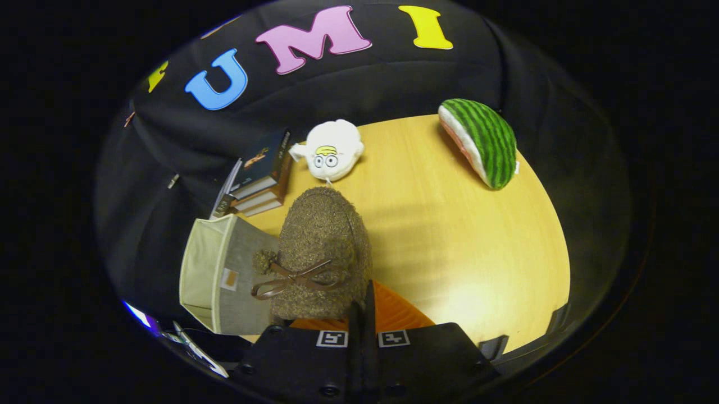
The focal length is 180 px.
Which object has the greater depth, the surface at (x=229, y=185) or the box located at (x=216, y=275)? the surface at (x=229, y=185)
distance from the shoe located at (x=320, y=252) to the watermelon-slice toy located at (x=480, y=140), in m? 0.35 m
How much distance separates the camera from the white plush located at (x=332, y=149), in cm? 42 cm
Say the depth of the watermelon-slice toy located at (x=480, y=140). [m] 0.28 m
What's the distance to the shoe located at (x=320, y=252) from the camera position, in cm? 12 cm
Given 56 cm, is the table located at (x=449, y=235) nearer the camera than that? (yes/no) yes
